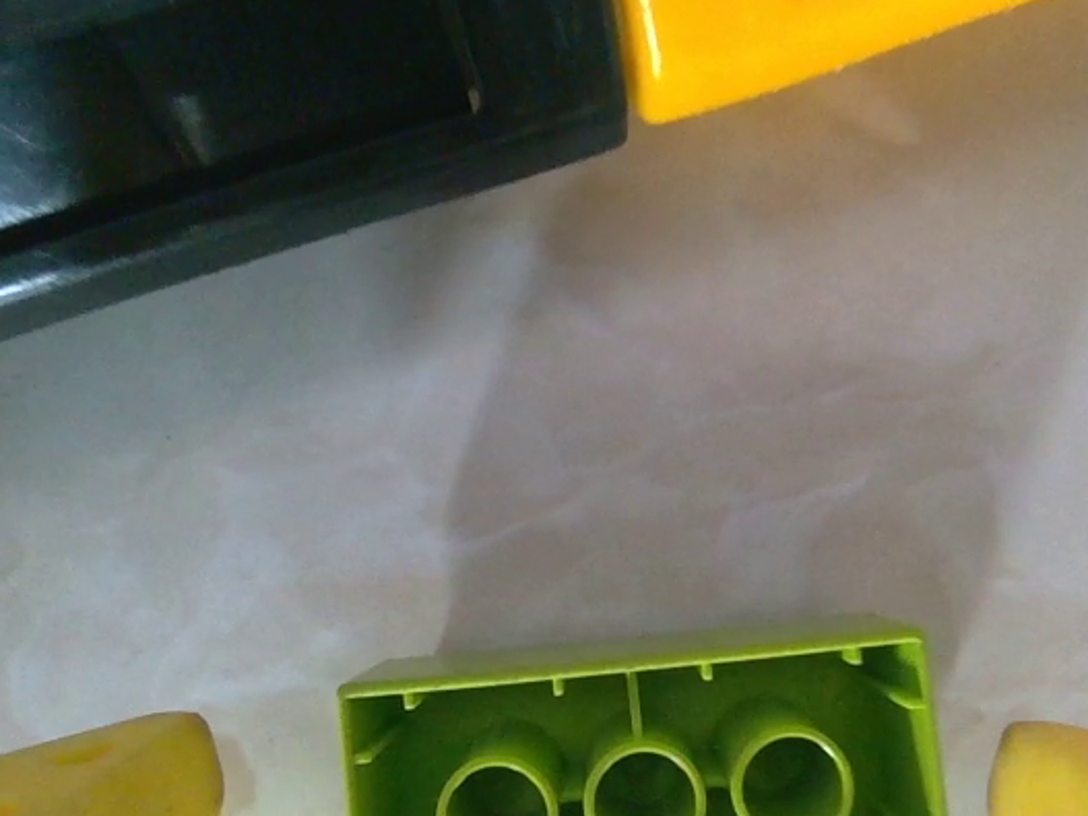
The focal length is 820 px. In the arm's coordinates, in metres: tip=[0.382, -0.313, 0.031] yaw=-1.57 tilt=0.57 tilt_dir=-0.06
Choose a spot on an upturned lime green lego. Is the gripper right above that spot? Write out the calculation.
Upturned lime green lego: pixel (649, 800)
Spot straight below the gripper: (604, 759)
Gap right in the picture ≈ 0.006 m
Gap up in the picture ≈ -0.005 m
Picture right, in the arm's axes = (cos(yaw), sin(yaw)) = (cos(-1.57), sin(-1.57)) = (0.001, -1.000)
Picture up, in the arm's axes = (-sin(yaw), cos(yaw)) = (1.000, 0.001)
Move = gap right × picture right + gap up × picture up = 0.006 × (0.001, -1.000) + (-0.005) × (1.000, 0.001) = (-0.005, -0.006) m
Target = tip + move = (0.382, -0.313) + (-0.005, -0.006) = (0.377, -0.319) m
Length of the move = √((-0.005)² + (-0.006)²) = 0.008 m
Lined up (within 0.02 m)? 0.008 < 0.02, so yes
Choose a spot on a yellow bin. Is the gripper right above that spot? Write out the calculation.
Yellow bin: pixel (818, 23)
Spot straight below the gripper: (604, 759)
Gap right in the picture ≈ 0.020 m
Gap up in the picture ≈ 0.076 m
Picture right, in the arm's axes = (cos(yaw), sin(yaw)) = (cos(-1.57), sin(-1.57)) = (0.001, -1.000)
Picture up, in the arm's axes = (-sin(yaw), cos(yaw)) = (1.000, 0.001)
Move = gap right × picture right + gap up × picture up = 0.020 × (0.001, -1.000) + 0.076 × (1.000, 0.001) = (0.076, -0.020) m
Target = tip + move = (0.382, -0.313) + (0.076, -0.020) = (0.458, -0.333) m
Length of the move = √(0.076² + (-0.020)²) = 0.079 m
Lined up (within 0.02 m)? 0.079 ≥ 0.02, so no
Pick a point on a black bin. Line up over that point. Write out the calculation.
Black bin: pixel (259, 106)
Spot straight below the gripper: (604, 759)
Gap right in the picture ≈ -0.034 m
Gap up in the picture ≈ 0.065 m
Picture right, in the arm's axes = (cos(yaw), sin(yaw)) = (cos(-1.57), sin(-1.57)) = (0.001, -1.000)
Picture up, in the arm's axes = (-sin(yaw), cos(yaw)) = (1.000, 0.001)
Move = gap right × picture right + gap up × picture up = -0.034 × (0.001, -1.000) + 0.065 × (1.000, 0.001) = (0.065, 0.034) m
Target = tip + move = (0.382, -0.313) + (0.065, 0.034) = (0.447, -0.279) m
Length of the move = √(0.065² + 0.034²) = 0.073 m
Already lined up (within 0.02 m)? 0.073 ≥ 0.02, so no
